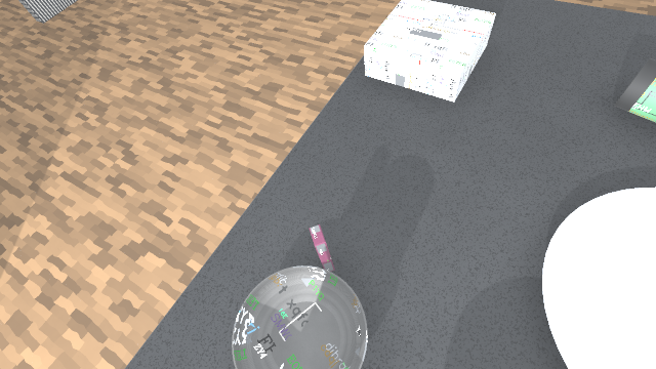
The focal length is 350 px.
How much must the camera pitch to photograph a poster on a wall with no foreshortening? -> 56°
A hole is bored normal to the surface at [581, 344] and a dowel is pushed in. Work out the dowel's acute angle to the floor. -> 65°
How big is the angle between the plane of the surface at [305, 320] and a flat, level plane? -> 0°
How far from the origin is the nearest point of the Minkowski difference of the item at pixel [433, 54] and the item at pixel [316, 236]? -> 253 mm
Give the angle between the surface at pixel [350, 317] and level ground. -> 37°
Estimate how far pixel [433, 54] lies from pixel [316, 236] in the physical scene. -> 281 mm
